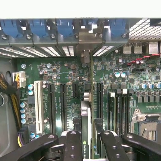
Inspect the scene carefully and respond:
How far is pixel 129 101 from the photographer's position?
22.9 centimetres

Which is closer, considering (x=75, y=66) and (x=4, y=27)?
(x=4, y=27)

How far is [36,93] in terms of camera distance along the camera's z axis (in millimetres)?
210

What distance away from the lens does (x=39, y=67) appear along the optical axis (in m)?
0.221

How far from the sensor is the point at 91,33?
4.40 inches

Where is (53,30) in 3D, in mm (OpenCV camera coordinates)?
(-22, -42, 110)

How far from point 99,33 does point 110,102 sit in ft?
0.432

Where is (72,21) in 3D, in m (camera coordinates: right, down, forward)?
(-0.006, -0.045, 0.101)

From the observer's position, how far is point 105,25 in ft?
0.365

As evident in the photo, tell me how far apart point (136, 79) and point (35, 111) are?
0.580 feet

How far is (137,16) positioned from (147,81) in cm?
18.0

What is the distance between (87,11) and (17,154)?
89 mm

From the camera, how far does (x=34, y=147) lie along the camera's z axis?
3.14 inches

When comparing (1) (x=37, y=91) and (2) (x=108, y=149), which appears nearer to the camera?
(2) (x=108, y=149)

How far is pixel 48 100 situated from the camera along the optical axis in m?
0.223

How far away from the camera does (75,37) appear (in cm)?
11.3

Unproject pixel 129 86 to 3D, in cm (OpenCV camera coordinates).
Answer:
(8.5, 1.1, 22.8)

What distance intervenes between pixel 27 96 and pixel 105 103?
133 millimetres

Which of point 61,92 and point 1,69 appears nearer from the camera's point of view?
point 1,69

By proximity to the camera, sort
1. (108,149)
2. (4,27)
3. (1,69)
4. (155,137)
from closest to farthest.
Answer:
(108,149) → (4,27) → (1,69) → (155,137)

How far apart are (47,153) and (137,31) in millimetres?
153

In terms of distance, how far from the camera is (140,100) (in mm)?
223

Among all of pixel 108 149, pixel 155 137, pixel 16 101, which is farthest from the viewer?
pixel 155 137
